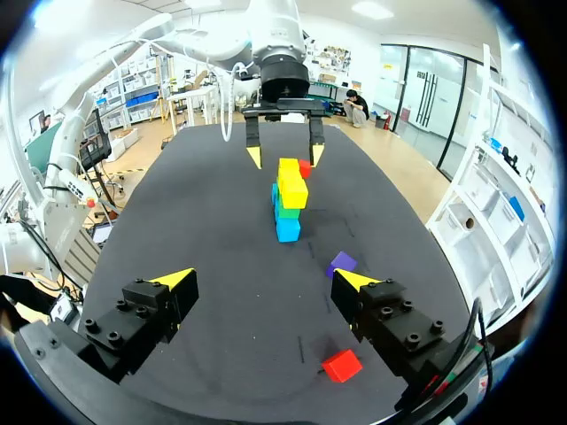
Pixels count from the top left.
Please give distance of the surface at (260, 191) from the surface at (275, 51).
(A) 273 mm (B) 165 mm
(A)
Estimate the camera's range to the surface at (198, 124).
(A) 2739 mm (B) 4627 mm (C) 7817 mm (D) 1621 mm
(A)
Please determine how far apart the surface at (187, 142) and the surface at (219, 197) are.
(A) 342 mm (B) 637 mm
(A)
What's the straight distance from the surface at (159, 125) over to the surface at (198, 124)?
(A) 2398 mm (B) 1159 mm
(B)
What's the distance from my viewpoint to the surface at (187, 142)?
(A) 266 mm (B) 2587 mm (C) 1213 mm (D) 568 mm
(D)
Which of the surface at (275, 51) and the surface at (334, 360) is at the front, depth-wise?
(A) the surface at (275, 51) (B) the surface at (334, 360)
(B)
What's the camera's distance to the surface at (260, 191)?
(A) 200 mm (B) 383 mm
(B)
